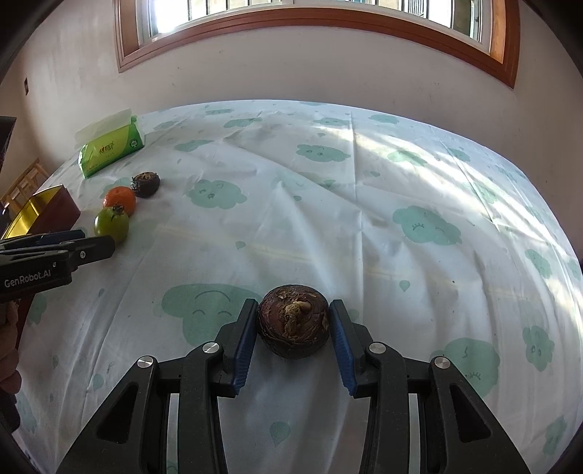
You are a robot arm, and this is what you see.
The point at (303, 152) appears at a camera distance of 25 centimetres.
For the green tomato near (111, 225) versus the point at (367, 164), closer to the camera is the green tomato near (111, 225).
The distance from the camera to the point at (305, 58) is 50 centimetres.
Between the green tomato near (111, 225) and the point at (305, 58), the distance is 68 centimetres.
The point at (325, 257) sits 15 centimetres from the camera.
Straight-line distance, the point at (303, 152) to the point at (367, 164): 8 centimetres.
